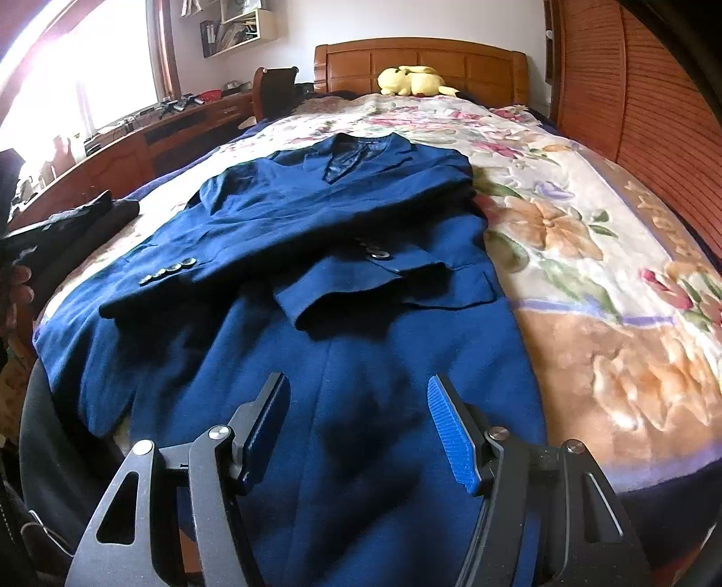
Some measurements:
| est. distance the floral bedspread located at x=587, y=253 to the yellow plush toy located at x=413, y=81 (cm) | 141.4 |
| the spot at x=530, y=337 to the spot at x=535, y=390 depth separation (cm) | 4.7 |
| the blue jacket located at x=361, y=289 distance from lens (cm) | 18.2 |
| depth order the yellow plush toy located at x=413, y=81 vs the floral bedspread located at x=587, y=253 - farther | yellow plush toy |
